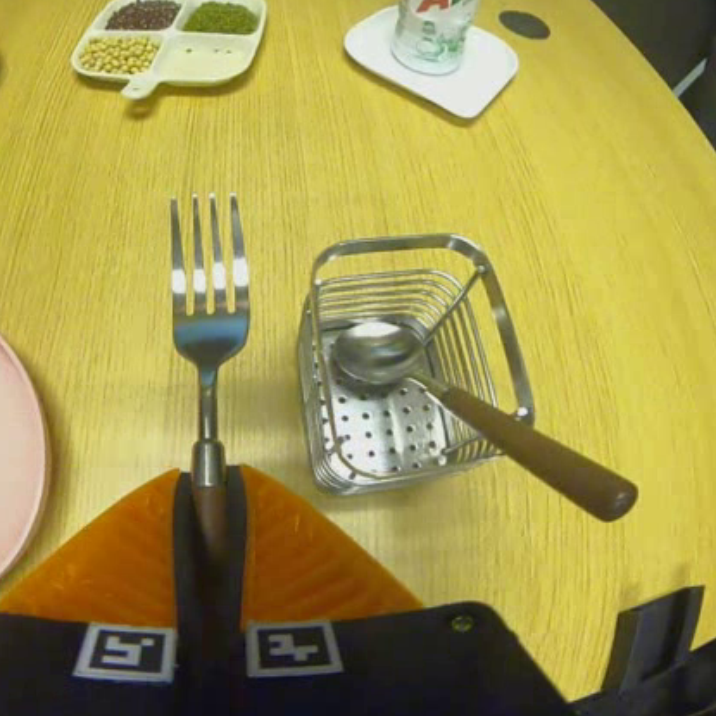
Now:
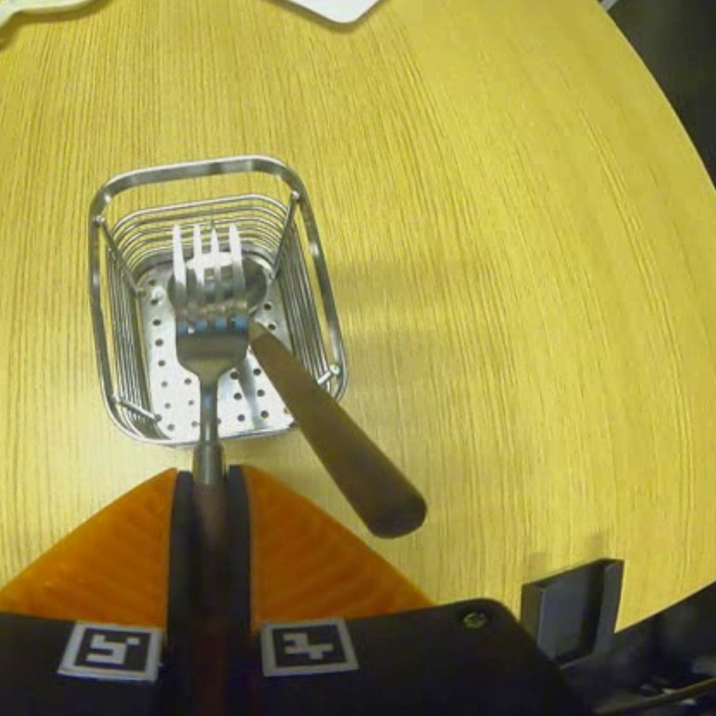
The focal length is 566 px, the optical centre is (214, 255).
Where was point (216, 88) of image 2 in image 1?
[357, 171]
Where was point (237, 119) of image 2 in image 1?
[377, 202]
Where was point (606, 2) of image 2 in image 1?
[679, 91]
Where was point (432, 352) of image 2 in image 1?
[552, 415]
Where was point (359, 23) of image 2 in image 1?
[477, 118]
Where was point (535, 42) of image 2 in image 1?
[625, 135]
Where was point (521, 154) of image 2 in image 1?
[620, 239]
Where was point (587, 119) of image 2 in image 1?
[671, 207]
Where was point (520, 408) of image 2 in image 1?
[622, 463]
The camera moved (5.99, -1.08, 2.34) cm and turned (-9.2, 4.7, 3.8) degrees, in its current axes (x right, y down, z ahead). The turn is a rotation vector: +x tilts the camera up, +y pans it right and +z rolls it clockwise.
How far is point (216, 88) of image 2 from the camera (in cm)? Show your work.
In image 1: (357, 171)
Lens distortion: too large to triangulate
Estimated depth ≈ 34.4 cm
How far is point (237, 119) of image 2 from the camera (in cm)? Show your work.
In image 1: (377, 202)
Lens distortion: too large to triangulate
Estimated depth ≈ 33.2 cm
